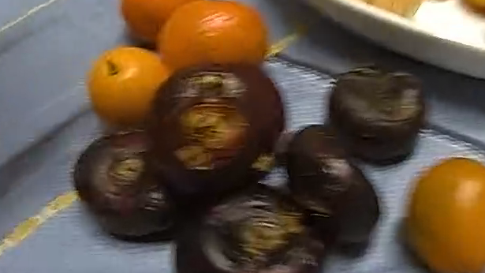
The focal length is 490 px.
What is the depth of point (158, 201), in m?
0.15
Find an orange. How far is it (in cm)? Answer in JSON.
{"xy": [460, 211], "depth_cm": 13.6}
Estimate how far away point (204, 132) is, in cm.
13.8
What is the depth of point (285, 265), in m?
0.14
